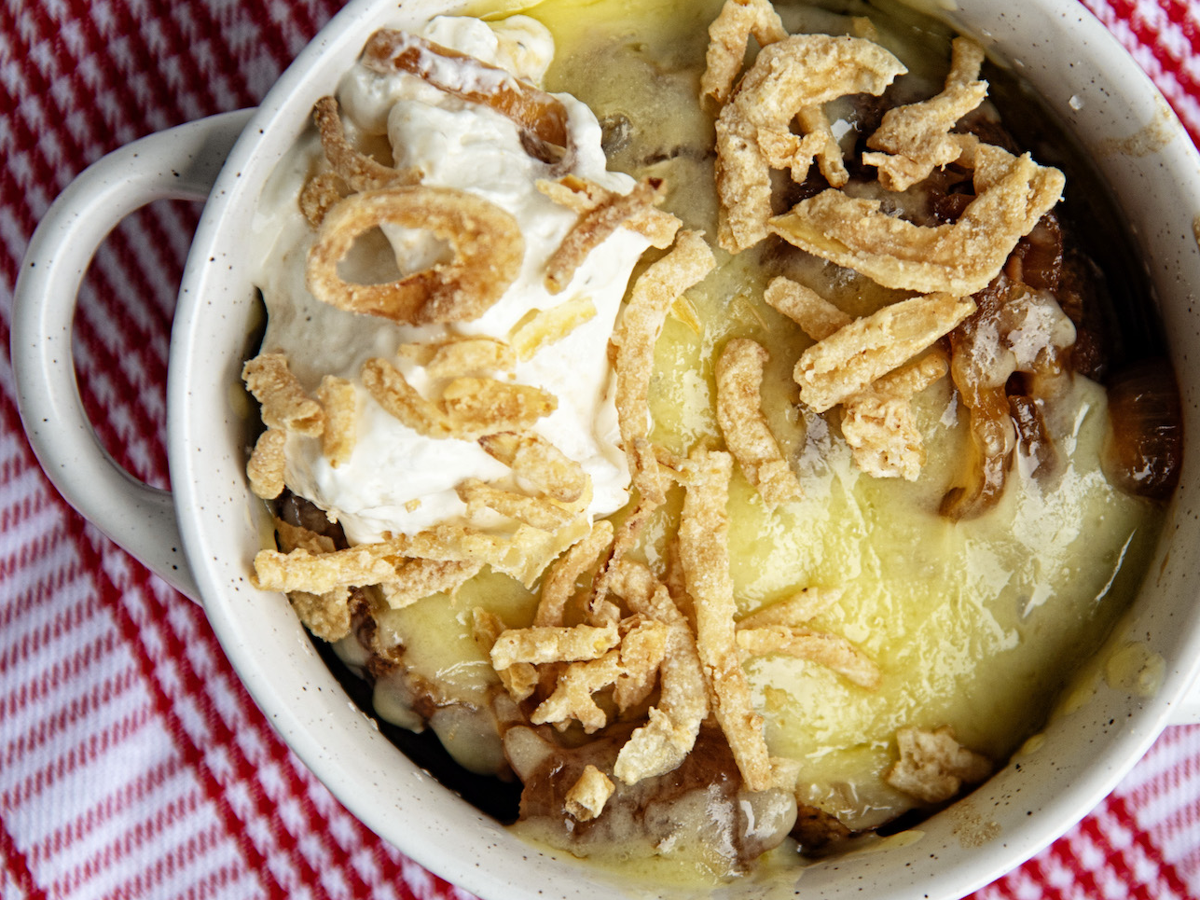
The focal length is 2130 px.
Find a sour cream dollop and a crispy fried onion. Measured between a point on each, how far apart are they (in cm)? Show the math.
Sour cream dollop: pixel (350, 339), depth ~ 24.2 cm
Crispy fried onion: pixel (717, 610), depth ~ 24.7 cm
Gap in the image plane ~ 5.2 cm
Depth gap = 24.7 - 24.2 = 0.5 cm
Total distance = sqrt(gap in the image plane**2 + depth gap**2) = sqrt(5.2**2 + 0.5**2) = 5.2 cm
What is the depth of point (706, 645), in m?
0.25
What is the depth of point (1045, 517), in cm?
25.7
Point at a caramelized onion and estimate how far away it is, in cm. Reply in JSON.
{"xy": [1145, 431], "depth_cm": 25.7}
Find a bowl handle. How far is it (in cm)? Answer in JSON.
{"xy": [55, 323], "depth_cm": 25.3}
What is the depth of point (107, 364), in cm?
30.9
